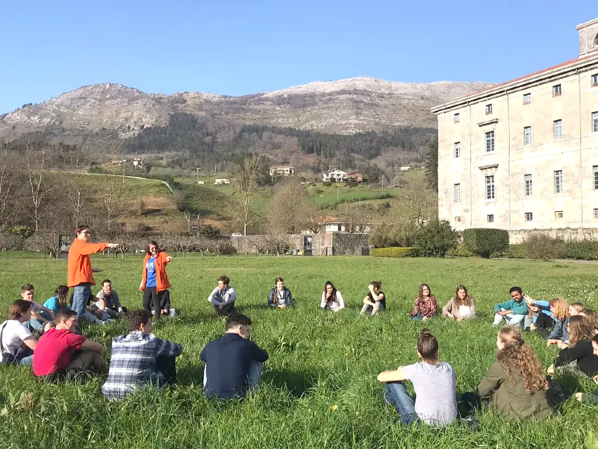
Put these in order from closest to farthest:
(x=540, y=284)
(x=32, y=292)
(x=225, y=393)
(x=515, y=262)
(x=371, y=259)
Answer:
(x=225, y=393)
(x=32, y=292)
(x=540, y=284)
(x=515, y=262)
(x=371, y=259)

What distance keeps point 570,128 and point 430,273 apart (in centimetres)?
3394

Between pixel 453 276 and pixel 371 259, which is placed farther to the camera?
pixel 371 259

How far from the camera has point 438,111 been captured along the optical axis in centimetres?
6530

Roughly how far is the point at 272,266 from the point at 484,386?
1183 inches

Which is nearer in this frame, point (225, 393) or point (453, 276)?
point (225, 393)

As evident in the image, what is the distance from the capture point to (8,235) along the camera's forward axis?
4808 cm

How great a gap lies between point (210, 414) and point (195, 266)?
29.8 meters

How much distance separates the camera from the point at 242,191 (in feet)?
247

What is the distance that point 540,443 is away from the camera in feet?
15.9

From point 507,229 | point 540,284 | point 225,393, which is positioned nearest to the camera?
point 225,393

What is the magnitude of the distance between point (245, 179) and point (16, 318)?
226 feet

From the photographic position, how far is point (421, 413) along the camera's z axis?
5.44 m

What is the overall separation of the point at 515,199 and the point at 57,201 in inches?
2287

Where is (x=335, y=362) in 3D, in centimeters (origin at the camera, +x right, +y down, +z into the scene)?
(56, 213, 805)

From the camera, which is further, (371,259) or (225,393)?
(371,259)

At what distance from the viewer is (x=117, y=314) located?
1364 cm

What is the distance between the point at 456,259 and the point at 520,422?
131 feet

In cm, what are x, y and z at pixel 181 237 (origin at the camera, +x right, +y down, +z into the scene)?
(-1315, 146, 5881)

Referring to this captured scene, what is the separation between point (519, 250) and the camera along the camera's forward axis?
48.1 meters

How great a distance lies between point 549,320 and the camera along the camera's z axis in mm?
11027

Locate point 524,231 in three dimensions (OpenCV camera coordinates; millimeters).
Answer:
(23080, 684, 53115)

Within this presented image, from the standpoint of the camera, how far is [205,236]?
64061mm
